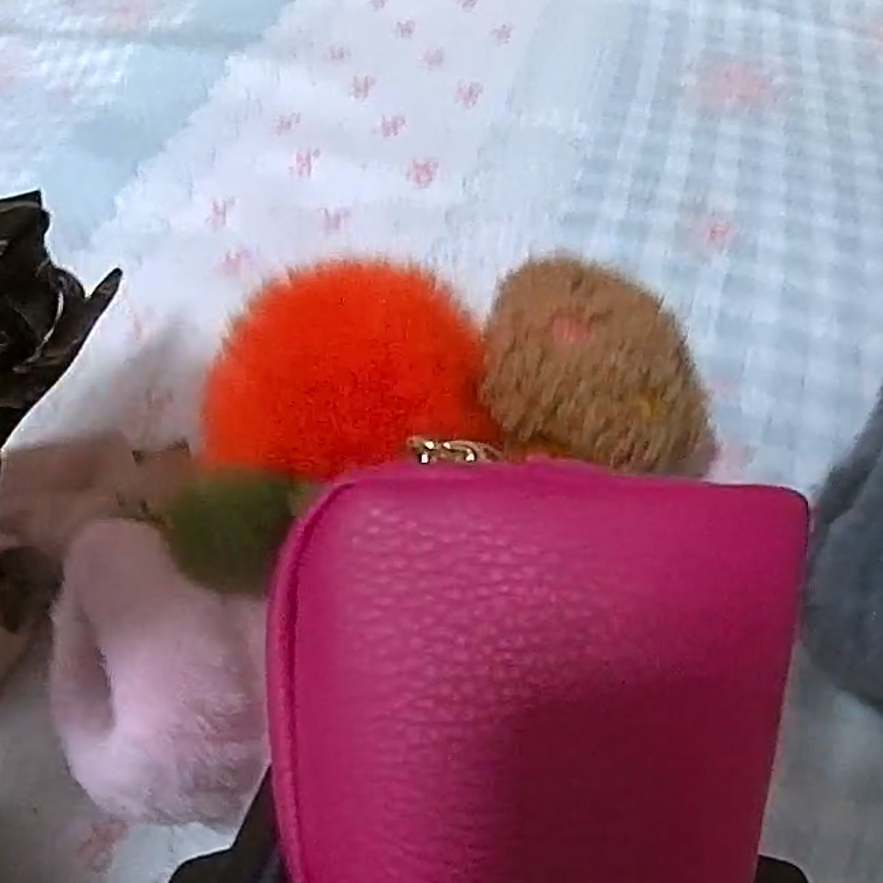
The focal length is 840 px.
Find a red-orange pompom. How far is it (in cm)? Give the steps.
Pixel: (347, 359)
Opposite edges: (204, 390), (480, 345)
Size in the image = √((480 − 204)² + (390 − 345)²) = 280 px
Actual size ≈ 6.5 cm
Distance from the camera = focal length × actual size ÷ size in the image = 840 × 6.5 ÷ 280 = 19.5 cm
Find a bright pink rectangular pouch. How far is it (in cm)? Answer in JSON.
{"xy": [522, 668], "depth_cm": 7.7}
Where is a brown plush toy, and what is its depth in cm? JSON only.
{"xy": [590, 371], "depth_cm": 18.3}
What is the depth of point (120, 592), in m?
0.162
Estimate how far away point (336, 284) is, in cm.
18.2
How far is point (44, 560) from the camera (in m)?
0.198
